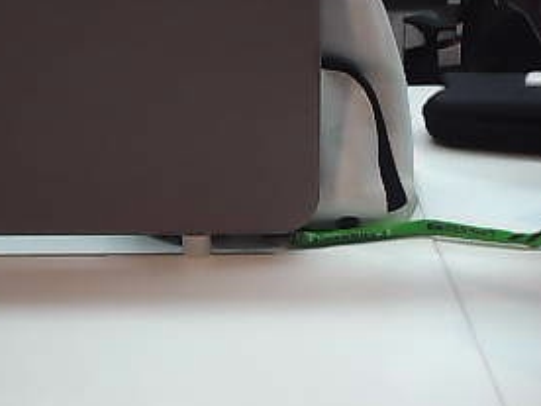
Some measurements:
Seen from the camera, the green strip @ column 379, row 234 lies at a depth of 76.1 centimetres.
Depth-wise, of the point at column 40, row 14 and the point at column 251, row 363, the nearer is the point at column 251, row 363.
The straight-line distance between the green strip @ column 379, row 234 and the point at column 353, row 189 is 4.4 centimetres.
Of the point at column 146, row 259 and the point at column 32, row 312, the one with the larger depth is the point at column 146, row 259.
